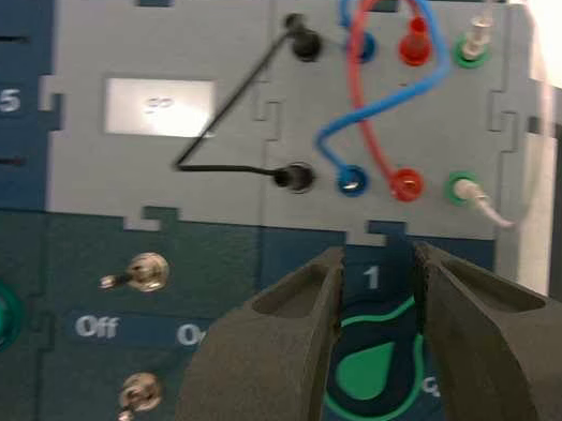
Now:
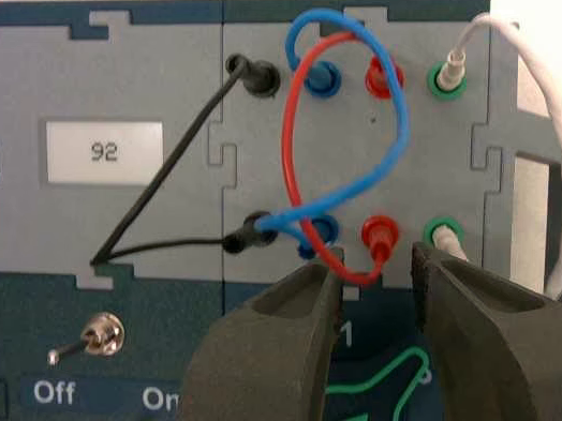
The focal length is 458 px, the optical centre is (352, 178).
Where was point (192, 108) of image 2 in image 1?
[242, 69]
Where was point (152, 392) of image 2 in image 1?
[188, 329]
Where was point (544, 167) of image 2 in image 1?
[551, 140]
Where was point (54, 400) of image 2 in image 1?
[96, 333]
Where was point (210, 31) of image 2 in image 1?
[262, 3]
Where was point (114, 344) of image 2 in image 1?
[156, 282]
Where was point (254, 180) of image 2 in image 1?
[294, 135]
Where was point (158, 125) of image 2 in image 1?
[209, 85]
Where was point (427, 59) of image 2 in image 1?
[453, 32]
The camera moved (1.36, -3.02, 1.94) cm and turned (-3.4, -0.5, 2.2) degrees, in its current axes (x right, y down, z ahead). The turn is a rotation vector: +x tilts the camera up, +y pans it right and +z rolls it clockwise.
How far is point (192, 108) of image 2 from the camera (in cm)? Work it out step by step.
Match in image 1: (242, 69)
Lens distortion: small
Corrected for the turn = (242, 69) rotated by (3.4, 0.5, -2.2) degrees = (240, 44)
Shift in y = 44 - 108 = -64 px
Pixels from centre = 44 - 178 = -134 px
Depth = (focal length × move down - pixels from centre × move ahead) / shift = (458 × (-3.02) - (-134) × 1.94) / (-64) = (-1383.16 - (-259.96)) / (-64) = -1123.2 / (-64) = 17.6 cm
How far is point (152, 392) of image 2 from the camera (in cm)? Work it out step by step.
Match in image 1: (188, 329)
Lens distortion: small
Corrected for the turn = (188, 329) rotated by (3.4, 0.5, -2.2) degrees = (201, 305)
Shift in y = 305 - 392 = -87 px
Pixels from centre = 305 - 178 = 127 px
Depth = (focal length × move down - pixels from centre × move ahead) / shift = (458 × (-3.02) - 127 × 1.94) / (-87) = (-1383.16 - 246.38) / (-87) = -1629.54 / (-87) = 18.7 cm
